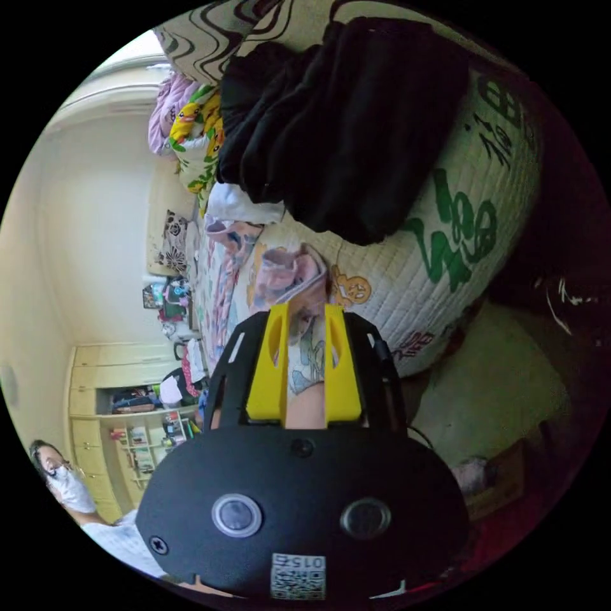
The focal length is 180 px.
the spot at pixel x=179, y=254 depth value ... 135.2 cm
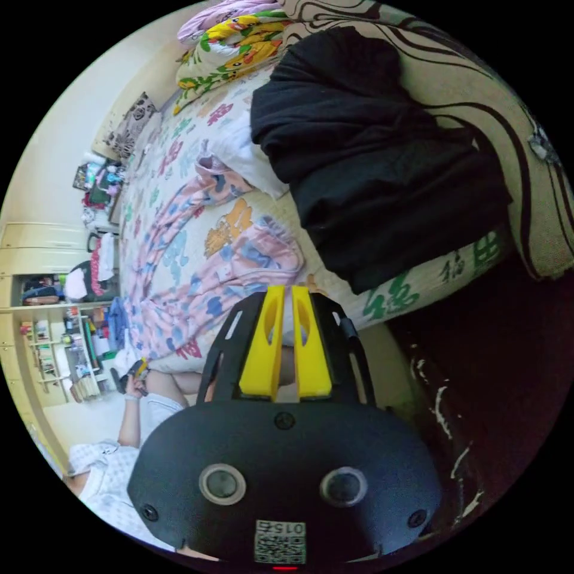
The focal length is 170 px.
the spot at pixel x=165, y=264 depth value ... 37.9 cm
